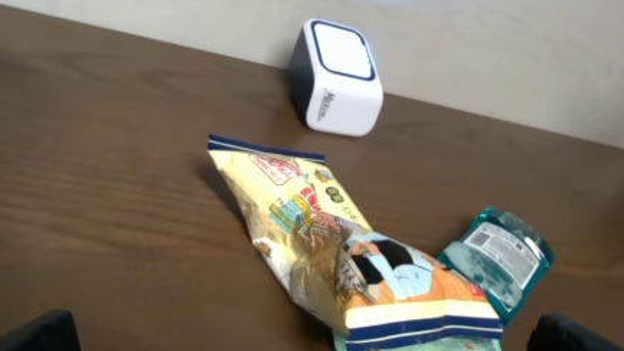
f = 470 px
<question>What's the depth of the spot at (172,230) in this frame?
[A] 58.2 cm
[B] 32.5 cm
[C] 186.2 cm
[D] 104.1 cm</question>
<answer>B</answer>
<question>I wonder if the spot at (107,213) is further away from the camera than the spot at (126,134).
[A] No
[B] Yes</question>
<answer>A</answer>
<question>Between the spot at (172,230) and the spot at (126,134), how far is it?
[A] 36.7 cm
[B] 20.6 cm
[C] 6.5 cm
[D] 11.5 cm</question>
<answer>D</answer>
<question>Kindly provide the distance between the spot at (165,248) and the spot at (434,91).
[A] 52.6 cm
[B] 24.5 cm</question>
<answer>A</answer>
